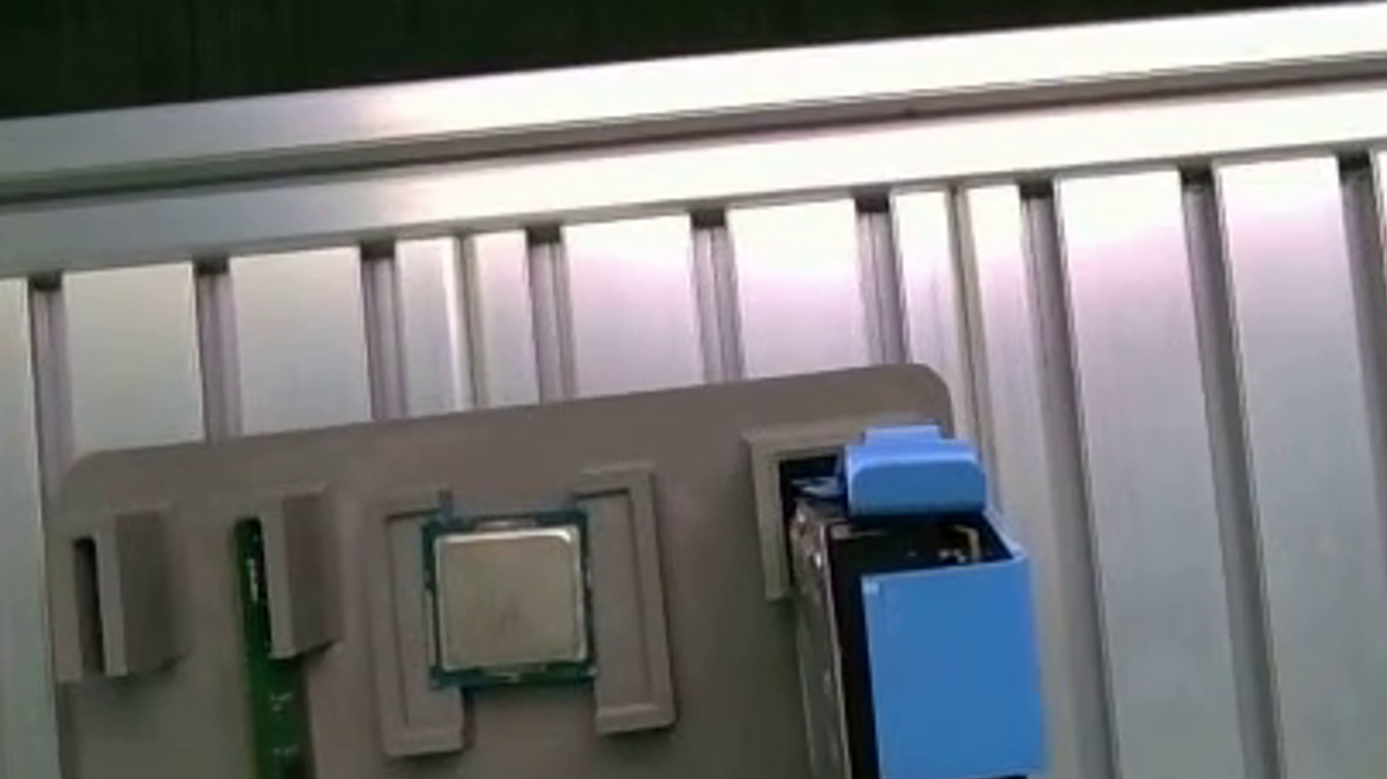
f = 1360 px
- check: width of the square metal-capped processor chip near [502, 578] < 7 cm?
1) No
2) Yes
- 2
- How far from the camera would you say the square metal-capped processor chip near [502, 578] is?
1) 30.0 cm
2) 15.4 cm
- 1
